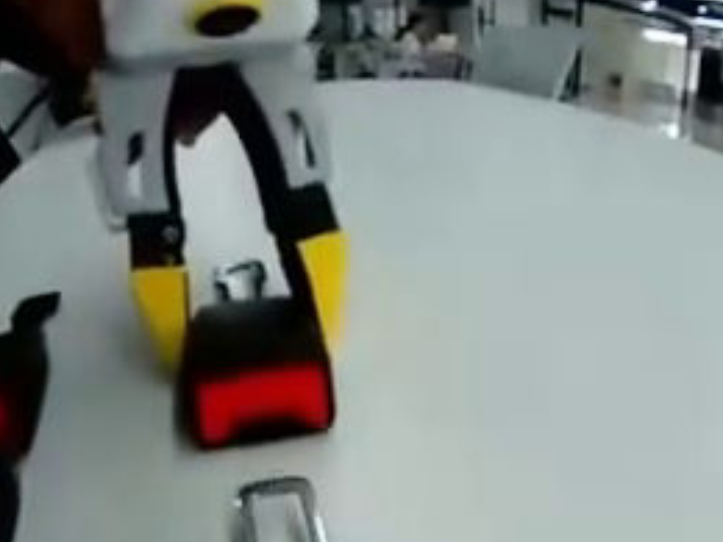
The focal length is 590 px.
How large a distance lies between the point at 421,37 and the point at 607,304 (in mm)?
5823

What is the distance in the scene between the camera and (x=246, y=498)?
15.9 cm

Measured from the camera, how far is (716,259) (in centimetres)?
39.4

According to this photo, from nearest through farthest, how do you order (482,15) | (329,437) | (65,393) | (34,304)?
(329,437)
(65,393)
(34,304)
(482,15)

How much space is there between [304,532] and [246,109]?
0.546 feet

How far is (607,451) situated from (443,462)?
0.062 m

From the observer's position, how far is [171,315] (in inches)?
8.51

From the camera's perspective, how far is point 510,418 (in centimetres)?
20.6

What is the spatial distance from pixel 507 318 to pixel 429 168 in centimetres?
32.0

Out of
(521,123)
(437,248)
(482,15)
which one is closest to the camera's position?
(437,248)

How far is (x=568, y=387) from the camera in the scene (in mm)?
227

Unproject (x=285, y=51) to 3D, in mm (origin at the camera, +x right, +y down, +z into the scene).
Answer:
(-27, -89, 222)

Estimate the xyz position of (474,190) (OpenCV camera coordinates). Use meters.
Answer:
(0.096, -0.072, 0.501)

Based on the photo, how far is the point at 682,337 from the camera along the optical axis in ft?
0.897

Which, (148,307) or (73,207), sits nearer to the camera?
(148,307)

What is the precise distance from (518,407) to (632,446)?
0.046 m

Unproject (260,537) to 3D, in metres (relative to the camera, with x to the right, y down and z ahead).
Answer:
(-0.028, 0.073, 0.148)

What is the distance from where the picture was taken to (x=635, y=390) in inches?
8.88

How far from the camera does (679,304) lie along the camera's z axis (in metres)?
0.310

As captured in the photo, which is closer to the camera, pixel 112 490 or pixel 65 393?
pixel 112 490

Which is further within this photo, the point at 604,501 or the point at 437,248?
the point at 437,248

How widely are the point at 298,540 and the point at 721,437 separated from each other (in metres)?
0.171

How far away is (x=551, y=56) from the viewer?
1480 millimetres
